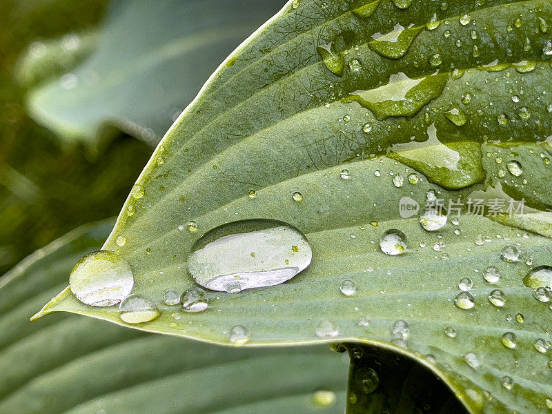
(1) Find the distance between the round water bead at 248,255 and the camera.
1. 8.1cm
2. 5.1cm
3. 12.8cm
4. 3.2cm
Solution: 1
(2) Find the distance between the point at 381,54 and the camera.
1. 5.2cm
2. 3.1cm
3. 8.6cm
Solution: 3
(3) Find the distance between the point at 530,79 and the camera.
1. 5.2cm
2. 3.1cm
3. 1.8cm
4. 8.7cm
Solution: 4
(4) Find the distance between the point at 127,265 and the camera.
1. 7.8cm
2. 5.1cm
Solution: 1
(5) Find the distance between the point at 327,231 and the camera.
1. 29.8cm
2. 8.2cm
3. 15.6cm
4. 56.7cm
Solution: 2
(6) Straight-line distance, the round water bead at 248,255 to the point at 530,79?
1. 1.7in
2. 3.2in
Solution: 1
